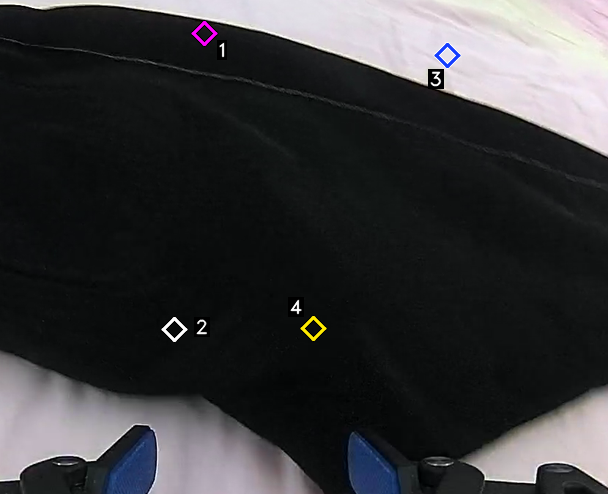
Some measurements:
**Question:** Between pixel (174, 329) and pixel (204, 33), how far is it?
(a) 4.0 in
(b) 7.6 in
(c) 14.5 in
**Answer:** b

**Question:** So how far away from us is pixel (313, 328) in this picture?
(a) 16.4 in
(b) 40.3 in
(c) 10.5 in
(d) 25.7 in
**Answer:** c

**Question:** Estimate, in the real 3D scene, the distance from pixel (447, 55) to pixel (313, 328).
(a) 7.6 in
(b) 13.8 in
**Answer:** b

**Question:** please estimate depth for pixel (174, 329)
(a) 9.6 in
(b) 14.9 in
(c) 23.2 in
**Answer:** a

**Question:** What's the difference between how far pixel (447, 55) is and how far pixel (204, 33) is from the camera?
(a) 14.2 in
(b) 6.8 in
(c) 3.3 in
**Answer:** b

